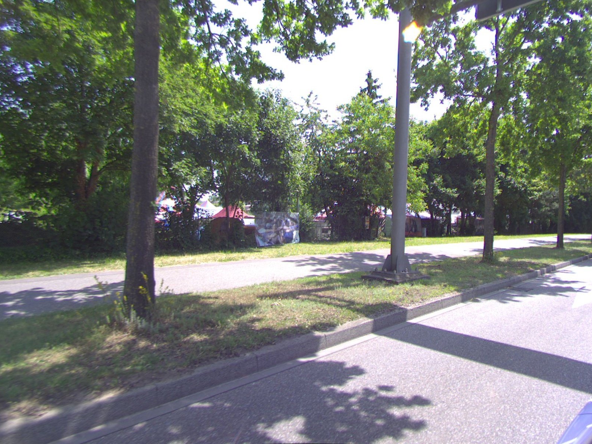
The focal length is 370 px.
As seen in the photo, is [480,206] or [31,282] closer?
[31,282]

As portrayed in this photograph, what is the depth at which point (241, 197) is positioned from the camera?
723 inches

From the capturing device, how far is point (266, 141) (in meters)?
16.8

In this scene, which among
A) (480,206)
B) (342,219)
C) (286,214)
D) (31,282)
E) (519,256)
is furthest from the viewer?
(480,206)

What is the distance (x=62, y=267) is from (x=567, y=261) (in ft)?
51.0

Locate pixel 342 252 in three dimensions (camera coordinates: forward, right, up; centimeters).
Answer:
(1318, 168, -106)

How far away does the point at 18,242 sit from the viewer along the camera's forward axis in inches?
441

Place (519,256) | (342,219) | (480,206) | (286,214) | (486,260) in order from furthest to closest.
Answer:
1. (480,206)
2. (342,219)
3. (286,214)
4. (519,256)
5. (486,260)

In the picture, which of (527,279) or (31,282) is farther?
(527,279)

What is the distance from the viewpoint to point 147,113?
4.28 meters

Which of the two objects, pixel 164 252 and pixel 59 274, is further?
pixel 164 252

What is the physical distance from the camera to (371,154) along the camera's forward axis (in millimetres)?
26332

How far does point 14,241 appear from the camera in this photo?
36.7 ft

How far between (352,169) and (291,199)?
21.3 ft

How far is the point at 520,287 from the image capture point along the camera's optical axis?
840cm

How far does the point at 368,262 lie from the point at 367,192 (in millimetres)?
13621

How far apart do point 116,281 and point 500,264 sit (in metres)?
10.5

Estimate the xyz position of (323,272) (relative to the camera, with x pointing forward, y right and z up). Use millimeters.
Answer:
(9136, 695, -1208)

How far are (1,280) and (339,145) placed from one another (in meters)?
24.2

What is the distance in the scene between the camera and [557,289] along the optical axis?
804 centimetres

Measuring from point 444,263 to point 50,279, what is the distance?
982 cm

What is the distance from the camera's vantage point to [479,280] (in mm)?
8189

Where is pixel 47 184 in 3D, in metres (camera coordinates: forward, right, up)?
(12.46, -8.25, 1.22)
